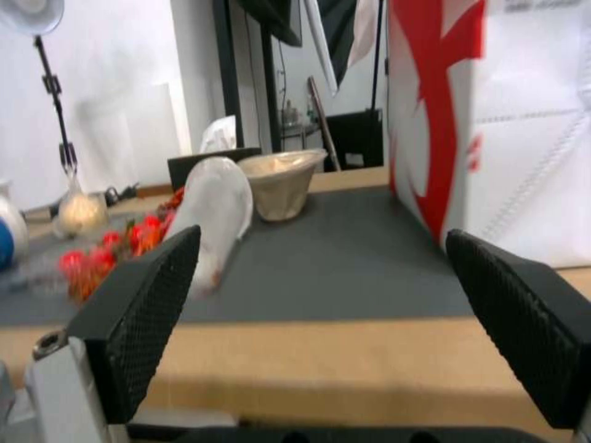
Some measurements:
lens-to-spot at column 82, row 319 distance (centimetres)	7.4
the spot at column 355, row 372 range from camera (centimetres)	18.1
the spot at column 540, row 181 depth (centimetres)	23.5
3D distance between the spot at column 540, row 181 and the spot at column 141, row 101 (centimetres)	92.5
measured depth of the spot at column 40, row 219 (centimetres)	79.7
depth to the spot at column 141, row 101 (centimetres)	85.7
Euclidean distance the spot at column 40, row 219 to the spot at column 239, row 321 (centimetres)	84.7
the spot at column 239, row 321 depth estimate (centimetres)	24.9
